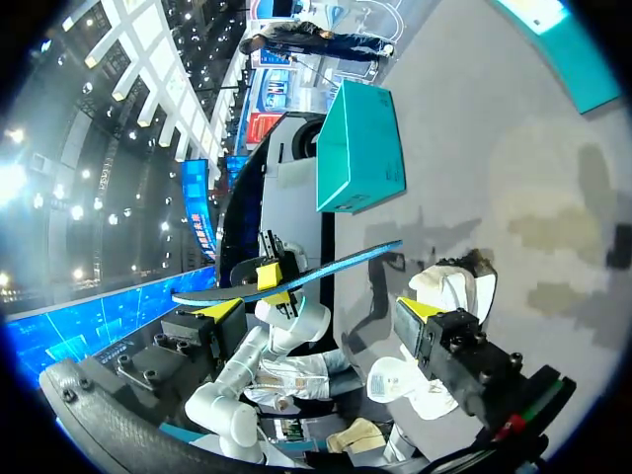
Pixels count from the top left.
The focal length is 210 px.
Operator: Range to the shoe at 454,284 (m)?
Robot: Around 0.21 m
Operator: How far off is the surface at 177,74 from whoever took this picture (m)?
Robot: Around 3.92 m
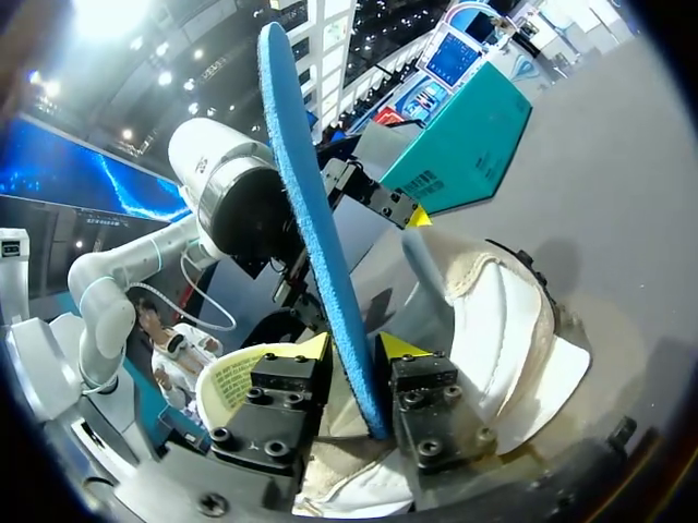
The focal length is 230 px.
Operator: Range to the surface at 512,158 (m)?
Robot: Around 0.30 m
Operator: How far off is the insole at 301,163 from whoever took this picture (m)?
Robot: Around 0.07 m
